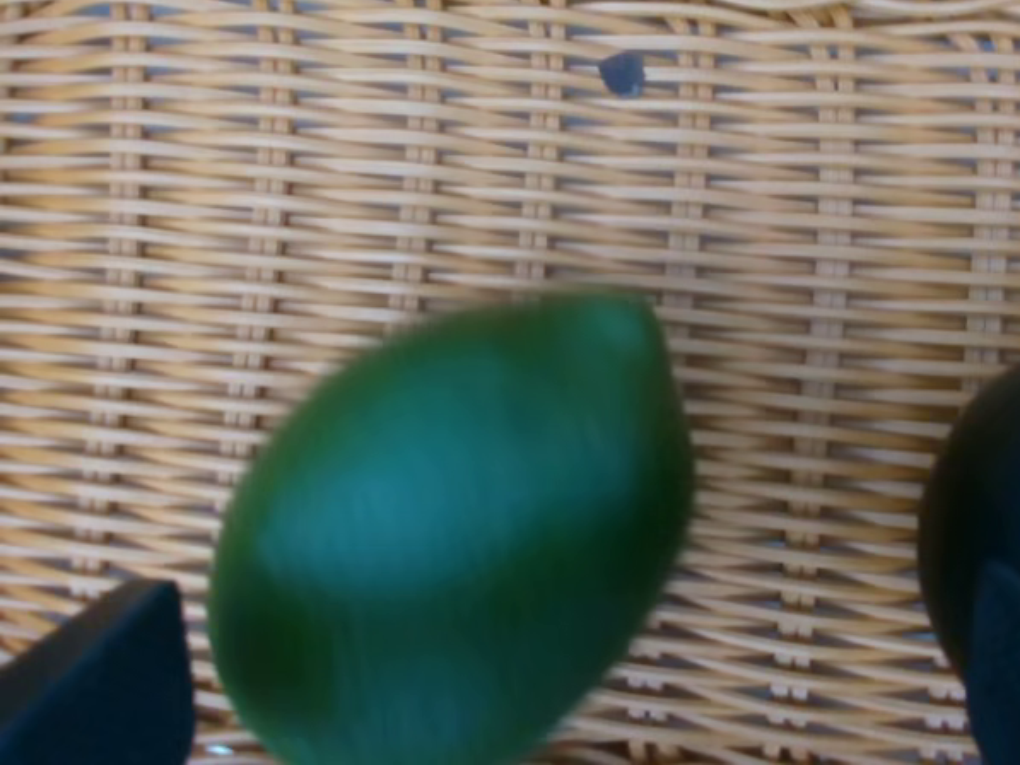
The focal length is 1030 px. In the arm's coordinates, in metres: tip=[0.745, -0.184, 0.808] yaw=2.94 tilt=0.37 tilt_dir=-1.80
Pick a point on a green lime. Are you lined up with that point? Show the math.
Green lime: pixel (453, 526)
Where the gripper would land: (581, 603)
Gap right in the picture ≈ -0.016 m
Gap up in the picture ≈ 0.011 m
Picture right, in the arm's axes = (cos(yaw), sin(yaw)) = (cos(2.94), sin(2.94)) = (-0.980, 0.200)
Picture up, in the arm's axes = (-sin(yaw), cos(yaw)) = (-0.200, -0.980)
Move = gap right * picture right + gap up * picture up = -0.016 * (-0.980, 0.200) + 0.011 * (-0.200, -0.980) = (0.013, -0.014) m
Target = tip + move = (0.745, -0.184) + (0.013, -0.014) = (0.758, -0.198) m
Length of the move = sqrt(0.013^2 + (-0.014)^2) = 0.019 m
Lined up (within 0.02 m)? 0.019 < 0.02, so yes
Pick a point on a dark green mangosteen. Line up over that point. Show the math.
Dark green mangosteen: pixel (1012, 509)
Where the gripper would land: (581, 603)
Gap right in the picture ≈ 0.055 m
Gap up in the picture ≈ 0.011 m
Picture right, in the arm's axes = (cos(yaw), sin(yaw)) = (cos(2.94), sin(2.94)) = (-0.980, 0.200)
Picture up, in the arm's axes = (-sin(yaw), cos(yaw)) = (-0.200, -0.980)
Move = gap right * picture right + gap up * picture up = 0.055 * (-0.980, 0.200) + 0.011 * (-0.200, -0.980) = (-0.056, 0.000) m
Target = tip + move = (0.745, -0.184) + (-0.056, 0.000) = (0.689, -0.184) m
Length of the move = sqrt((-0.056)^2 + 0.000^2) = 0.056 m
Lined up to begin with (within 0.02 m)? 0.056 >= 0.02, so no
